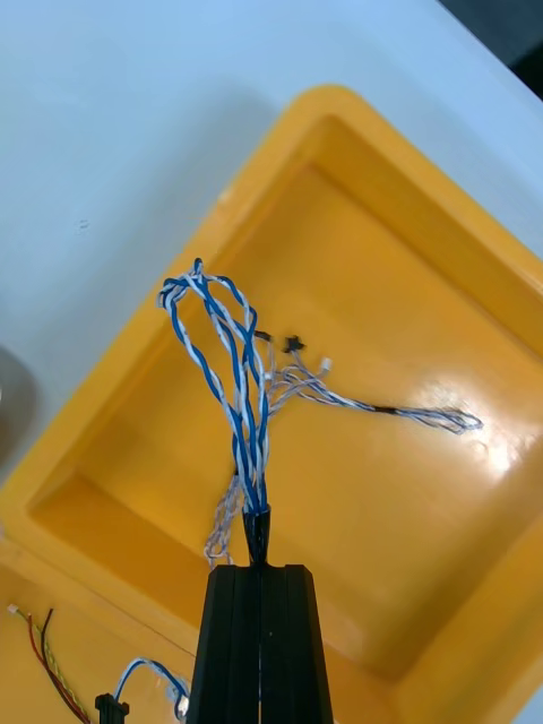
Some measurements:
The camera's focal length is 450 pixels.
Pixel <440, 23> lies at roughly 291 millimeters from the camera.
The distance between the camera and pixel <322, 49> comes out to 289 millimeters.
The image puts pixel <77, 371> at a depth of 305 millimeters.
distance from pixel <28, 217> to pixel <82, 95> is roughly 86 millimeters
